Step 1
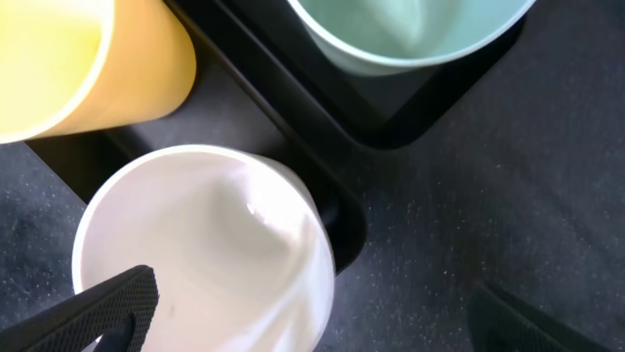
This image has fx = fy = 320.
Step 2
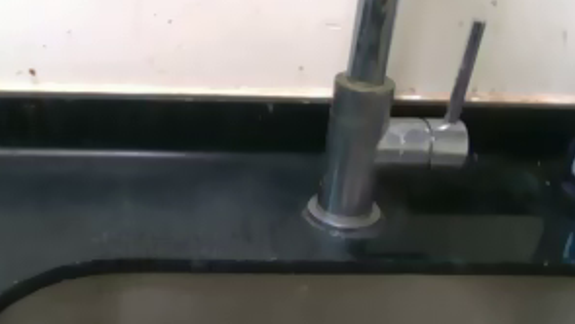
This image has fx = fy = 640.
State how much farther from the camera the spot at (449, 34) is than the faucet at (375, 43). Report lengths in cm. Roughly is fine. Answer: Approximately 12 centimeters.
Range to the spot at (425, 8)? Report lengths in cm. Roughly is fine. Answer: Approximately 49 centimeters.
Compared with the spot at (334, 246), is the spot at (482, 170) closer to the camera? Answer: No.
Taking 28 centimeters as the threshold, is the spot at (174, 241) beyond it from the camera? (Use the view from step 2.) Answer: Yes.
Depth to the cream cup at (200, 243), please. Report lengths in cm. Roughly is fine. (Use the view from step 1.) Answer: Approximately 15 centimeters.
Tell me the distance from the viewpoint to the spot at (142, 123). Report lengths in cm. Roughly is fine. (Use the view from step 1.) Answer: Approximately 17 centimeters.
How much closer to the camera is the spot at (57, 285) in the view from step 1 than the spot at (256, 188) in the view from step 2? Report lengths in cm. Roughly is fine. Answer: 27 centimeters.
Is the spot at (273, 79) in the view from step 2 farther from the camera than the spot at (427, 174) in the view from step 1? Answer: Yes.
